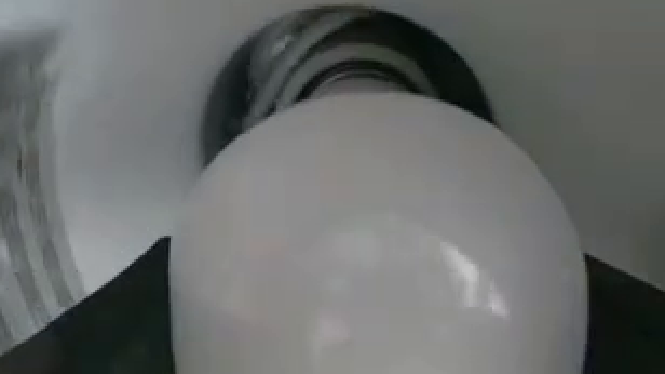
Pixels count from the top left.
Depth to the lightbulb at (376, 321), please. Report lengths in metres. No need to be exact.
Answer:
0.07 metres
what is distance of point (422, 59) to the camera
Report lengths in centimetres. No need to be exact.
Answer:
13 centimetres
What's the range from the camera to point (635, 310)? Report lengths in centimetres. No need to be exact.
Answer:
8 centimetres
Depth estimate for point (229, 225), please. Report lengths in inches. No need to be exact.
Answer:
3 inches
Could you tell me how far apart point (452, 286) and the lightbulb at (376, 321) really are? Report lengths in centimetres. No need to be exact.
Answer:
1 centimetre
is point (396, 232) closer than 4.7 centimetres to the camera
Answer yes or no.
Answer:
no
